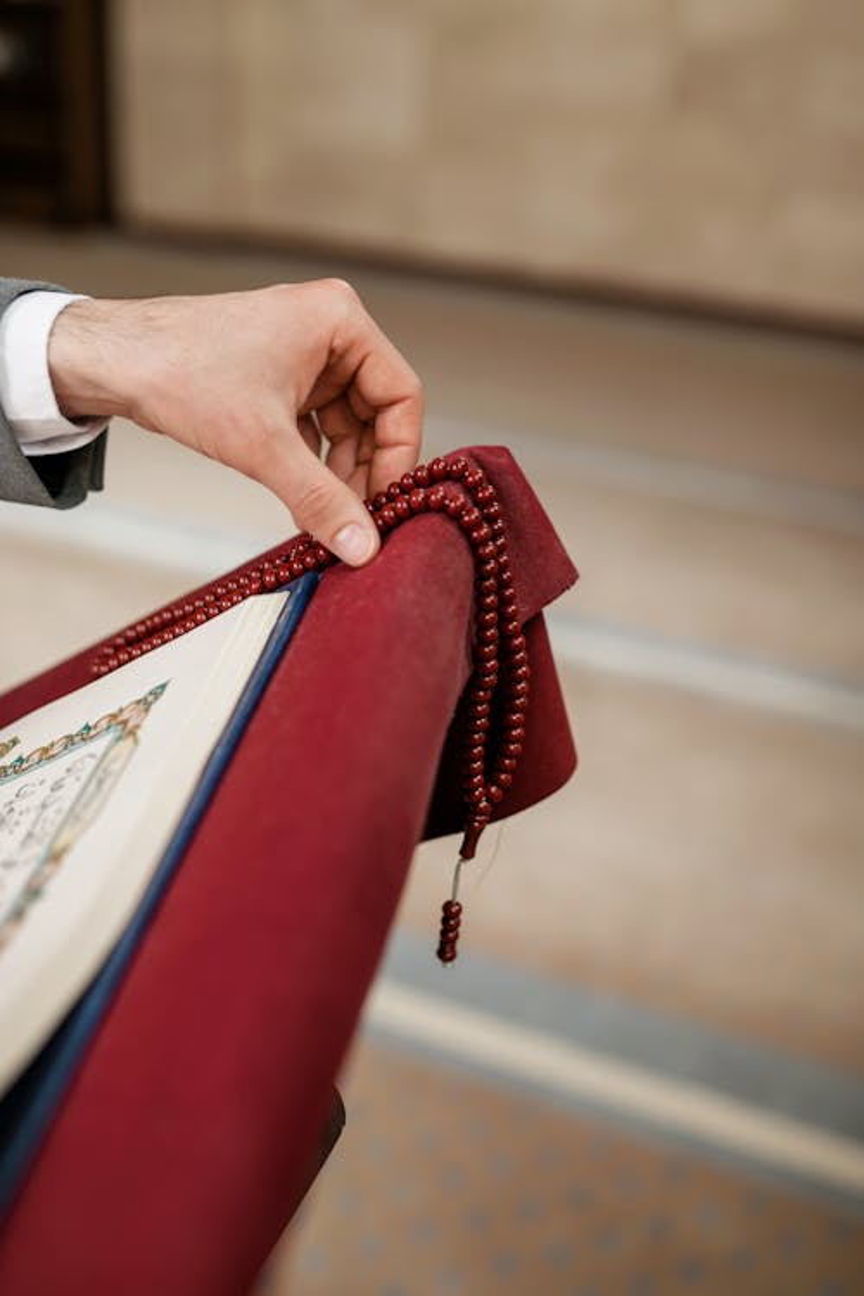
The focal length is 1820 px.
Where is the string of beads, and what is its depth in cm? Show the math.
Pixel: (491, 635)
Endpoints: (284, 548), (522, 714)
Size in the image = sqrt((522 - 284)^2 + (714 - 548)^2) = 290 px
Actual size ≈ 12.5 cm
Distance from the camera = focal length * actual size / size in the image = 1820 * 12.5 / 290 = 78.4 cm
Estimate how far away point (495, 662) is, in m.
0.78
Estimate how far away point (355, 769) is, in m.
0.63
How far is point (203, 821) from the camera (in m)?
0.65
